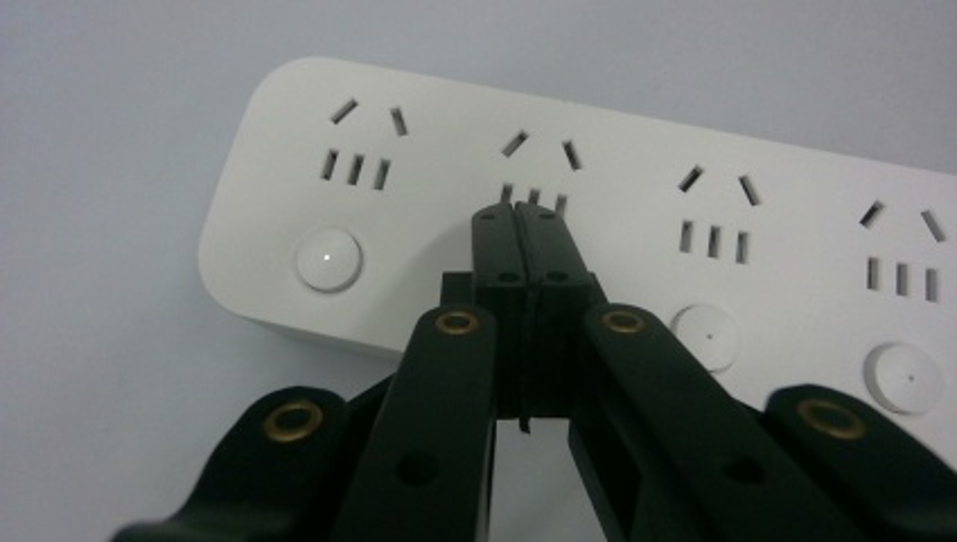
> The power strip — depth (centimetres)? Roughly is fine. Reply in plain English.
11 centimetres or so.
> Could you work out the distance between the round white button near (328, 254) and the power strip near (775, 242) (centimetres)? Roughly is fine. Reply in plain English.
Close to 10 centimetres.
